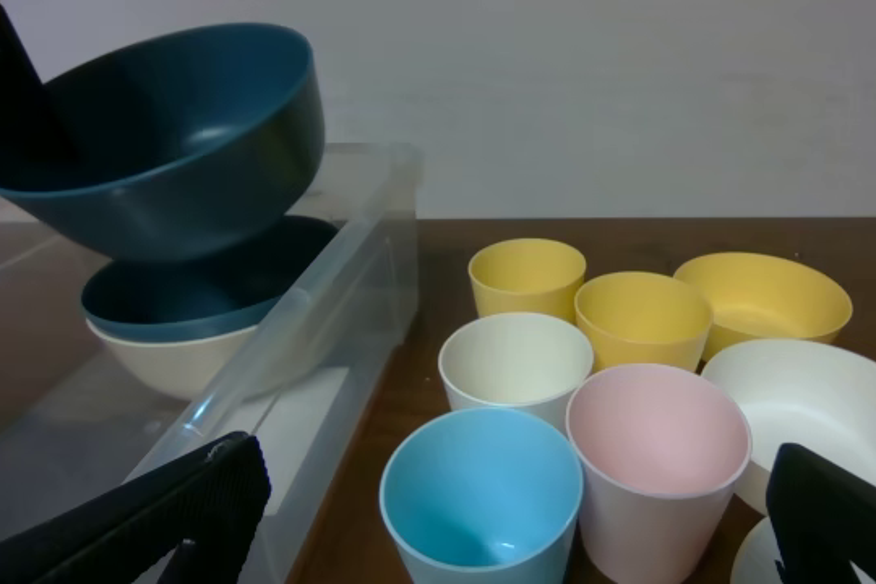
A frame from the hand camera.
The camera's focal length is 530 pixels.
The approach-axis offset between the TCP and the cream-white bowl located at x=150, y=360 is 7.5 in.
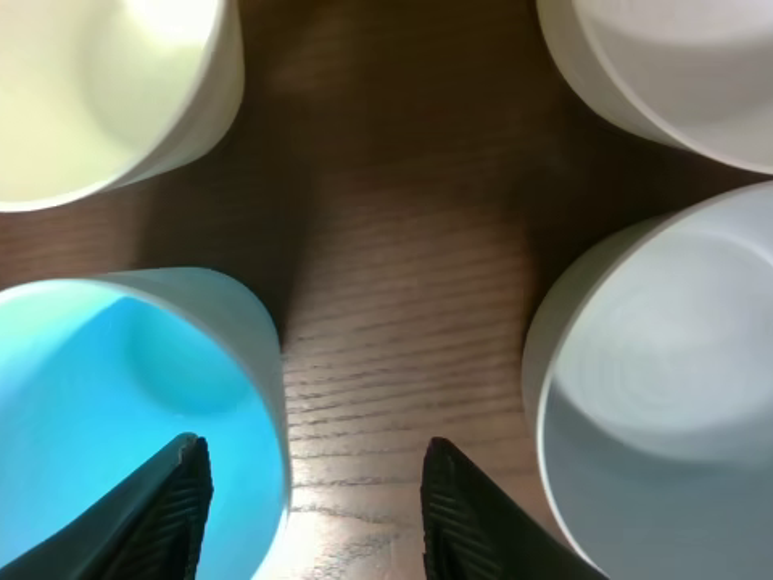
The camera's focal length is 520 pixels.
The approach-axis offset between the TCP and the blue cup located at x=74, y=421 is 1.6 in.
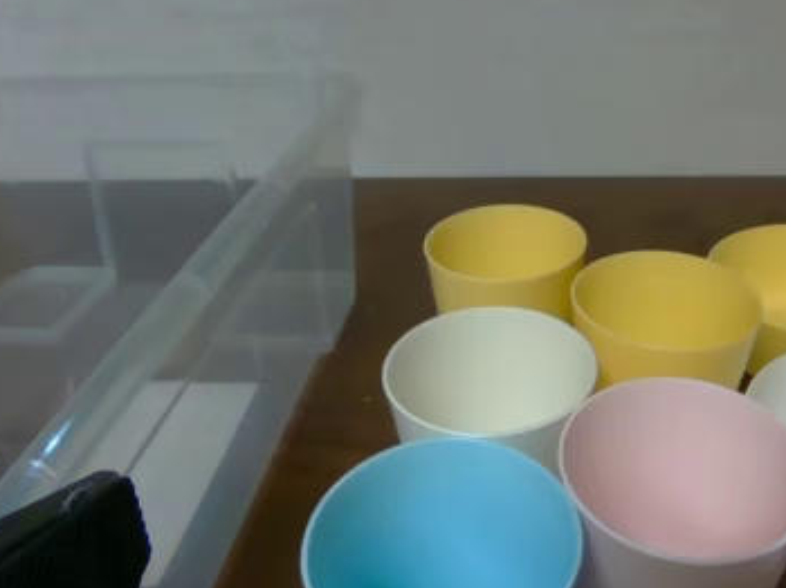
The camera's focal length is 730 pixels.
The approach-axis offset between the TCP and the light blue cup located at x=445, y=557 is 4.5 in.
